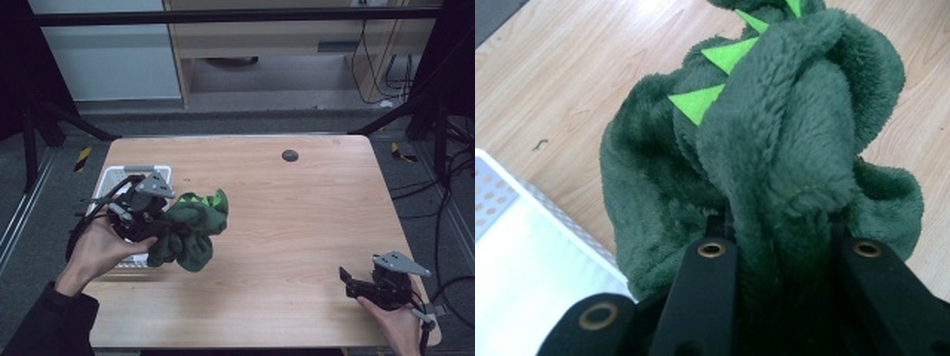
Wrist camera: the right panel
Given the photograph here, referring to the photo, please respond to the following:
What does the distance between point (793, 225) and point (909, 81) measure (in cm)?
34.2

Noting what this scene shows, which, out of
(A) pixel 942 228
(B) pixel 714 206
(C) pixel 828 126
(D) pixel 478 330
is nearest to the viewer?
(C) pixel 828 126

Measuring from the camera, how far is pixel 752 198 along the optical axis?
0.078m

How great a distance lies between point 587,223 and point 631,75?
174 mm

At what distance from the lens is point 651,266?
0.357ft

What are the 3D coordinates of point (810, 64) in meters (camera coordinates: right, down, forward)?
(0.025, -0.029, 0.082)

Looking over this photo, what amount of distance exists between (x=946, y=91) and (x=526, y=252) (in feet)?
1.498

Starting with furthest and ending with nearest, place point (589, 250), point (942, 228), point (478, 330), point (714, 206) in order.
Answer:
point (478, 330) → point (942, 228) → point (589, 250) → point (714, 206)

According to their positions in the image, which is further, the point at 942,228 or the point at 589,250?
the point at 942,228

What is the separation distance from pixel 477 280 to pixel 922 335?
1.300 ft

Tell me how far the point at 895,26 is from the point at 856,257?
39.1 cm

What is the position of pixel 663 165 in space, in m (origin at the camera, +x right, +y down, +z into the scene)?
(-0.019, -0.005, 0.132)

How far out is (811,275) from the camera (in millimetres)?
76

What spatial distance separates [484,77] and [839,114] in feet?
1.551

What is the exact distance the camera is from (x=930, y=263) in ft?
0.913

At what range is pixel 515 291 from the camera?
32.8 cm

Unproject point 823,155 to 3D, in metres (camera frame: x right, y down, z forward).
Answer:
(0.025, -0.005, 0.073)

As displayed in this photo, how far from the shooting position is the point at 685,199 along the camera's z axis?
0.418 feet

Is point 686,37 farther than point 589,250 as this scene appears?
Yes

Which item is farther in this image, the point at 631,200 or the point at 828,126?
the point at 631,200

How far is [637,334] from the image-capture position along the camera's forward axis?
64mm

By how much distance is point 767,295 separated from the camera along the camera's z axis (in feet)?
0.261

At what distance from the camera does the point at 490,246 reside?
346mm
